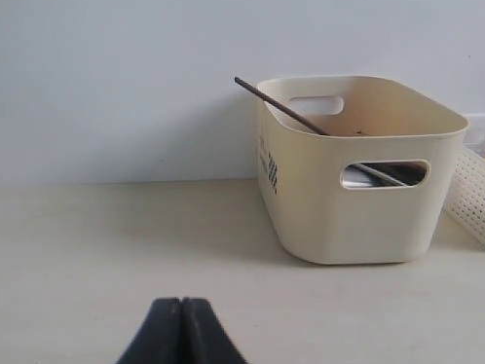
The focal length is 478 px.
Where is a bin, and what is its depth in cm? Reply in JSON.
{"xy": [353, 202], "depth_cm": 46.0}
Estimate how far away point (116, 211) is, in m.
0.629
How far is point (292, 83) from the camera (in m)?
0.639
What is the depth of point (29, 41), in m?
0.607
